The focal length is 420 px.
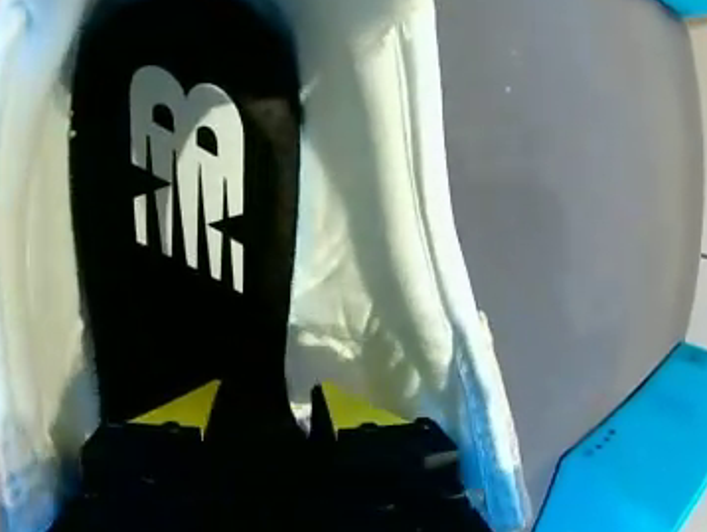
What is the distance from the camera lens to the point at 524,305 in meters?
0.230

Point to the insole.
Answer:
[186, 139]

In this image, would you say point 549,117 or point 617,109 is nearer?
point 549,117

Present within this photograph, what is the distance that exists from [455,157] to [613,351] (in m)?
0.259

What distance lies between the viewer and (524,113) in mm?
201

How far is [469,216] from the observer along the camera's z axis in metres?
0.195

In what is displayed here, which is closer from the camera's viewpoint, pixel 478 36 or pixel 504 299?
pixel 478 36

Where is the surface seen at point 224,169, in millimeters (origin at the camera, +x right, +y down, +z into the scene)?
(-32, -25, 100)

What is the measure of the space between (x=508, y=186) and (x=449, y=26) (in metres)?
0.085

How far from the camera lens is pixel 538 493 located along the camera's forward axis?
31.8 centimetres

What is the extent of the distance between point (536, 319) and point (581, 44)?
180mm

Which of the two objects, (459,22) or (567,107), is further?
(567,107)

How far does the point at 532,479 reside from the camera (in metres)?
0.301

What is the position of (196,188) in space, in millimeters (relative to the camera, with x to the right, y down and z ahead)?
(-39, -19, 98)

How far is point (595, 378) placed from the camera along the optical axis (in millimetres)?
307

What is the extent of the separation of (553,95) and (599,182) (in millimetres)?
76

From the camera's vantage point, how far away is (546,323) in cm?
24.6

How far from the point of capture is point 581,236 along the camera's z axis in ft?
0.810
